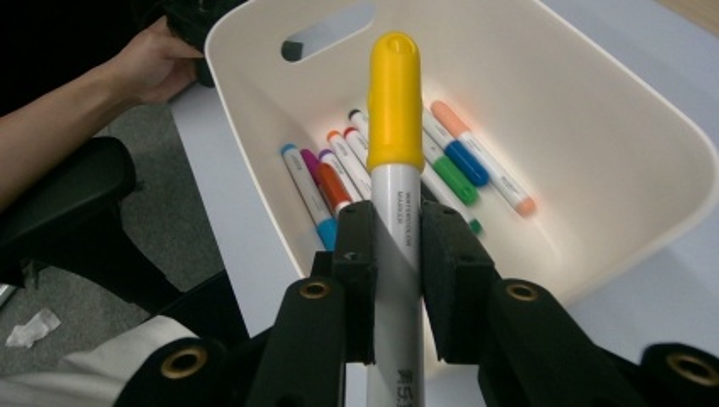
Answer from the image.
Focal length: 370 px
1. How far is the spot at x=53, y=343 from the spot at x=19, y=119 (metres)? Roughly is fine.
Roughly 1.07 m
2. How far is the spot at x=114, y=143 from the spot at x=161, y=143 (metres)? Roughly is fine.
Roughly 1.11 m
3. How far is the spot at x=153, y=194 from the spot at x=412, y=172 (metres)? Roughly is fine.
Roughly 1.38 m
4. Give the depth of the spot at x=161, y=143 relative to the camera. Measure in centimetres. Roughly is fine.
Roughly 137 cm
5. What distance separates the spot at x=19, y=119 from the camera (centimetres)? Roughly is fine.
Roughly 34 cm
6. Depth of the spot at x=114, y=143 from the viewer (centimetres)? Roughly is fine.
Roughly 38 cm
